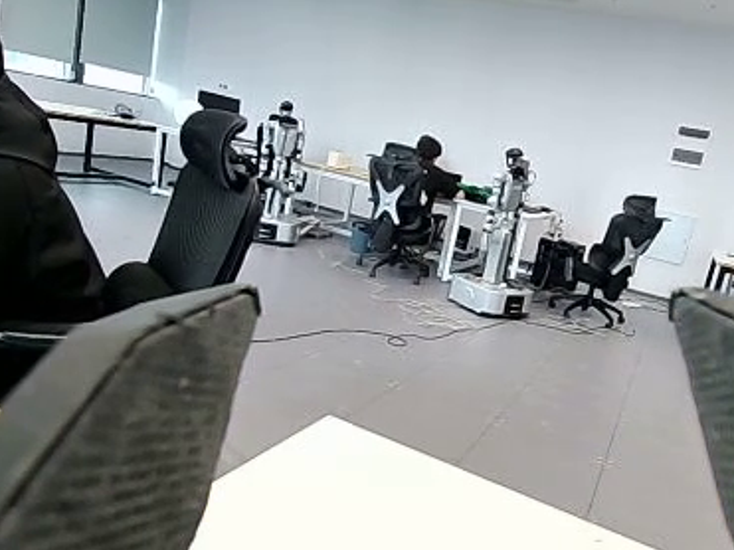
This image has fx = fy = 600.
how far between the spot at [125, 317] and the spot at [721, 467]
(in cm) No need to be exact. roughly 8 centimeters
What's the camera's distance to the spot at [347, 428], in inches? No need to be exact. The depth is 32 inches.
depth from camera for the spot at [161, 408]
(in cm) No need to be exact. 7 centimeters.
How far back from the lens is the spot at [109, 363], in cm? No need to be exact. It's 7 centimeters away.
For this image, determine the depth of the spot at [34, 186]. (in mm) Maybe 1069 millimeters.
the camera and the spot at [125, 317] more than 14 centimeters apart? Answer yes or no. No.
